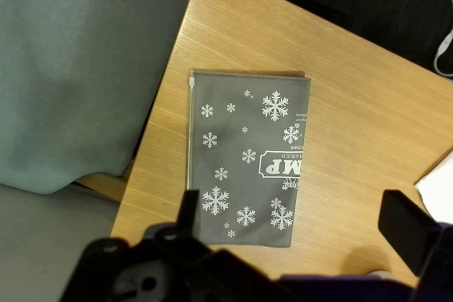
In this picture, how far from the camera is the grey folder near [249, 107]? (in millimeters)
489 millimeters
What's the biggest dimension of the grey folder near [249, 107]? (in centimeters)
27.2 centimeters
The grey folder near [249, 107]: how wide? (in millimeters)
175 millimeters
